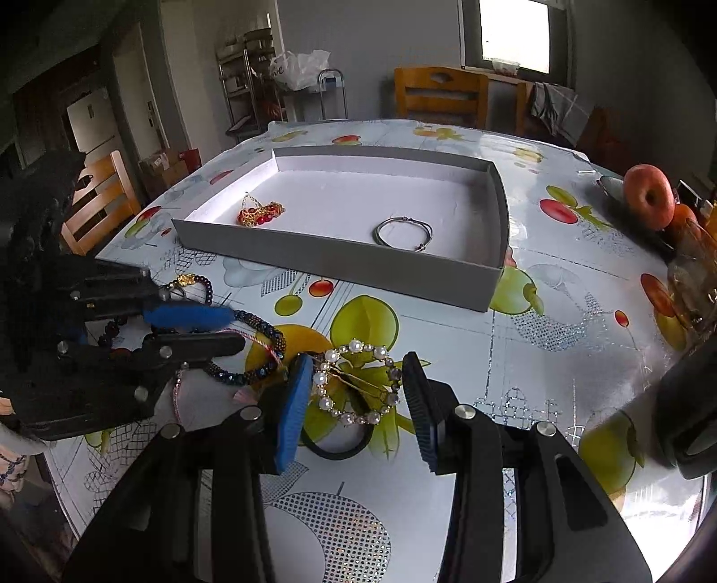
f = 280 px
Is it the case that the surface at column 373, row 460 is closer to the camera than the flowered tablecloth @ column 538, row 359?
Yep.
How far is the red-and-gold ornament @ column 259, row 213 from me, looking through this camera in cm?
~26.0cm.
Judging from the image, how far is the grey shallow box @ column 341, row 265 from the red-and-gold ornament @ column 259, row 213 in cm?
~13.4cm.
